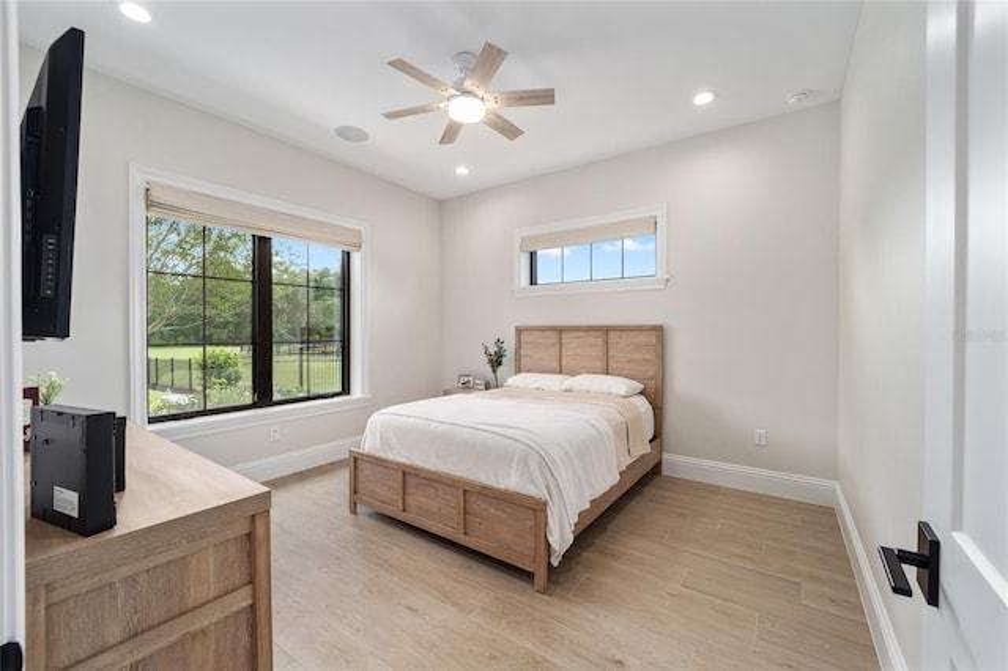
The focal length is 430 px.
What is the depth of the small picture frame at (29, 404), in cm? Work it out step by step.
Edge pixels: (27, 386), (27, 451)
Physical size ≈ 25.5 cm
Size in pixels = 451 - 386 = 65 px
Depth = focal length × physical size / size in pixels = 430 × 25.5 / 65 = 168.7 cm
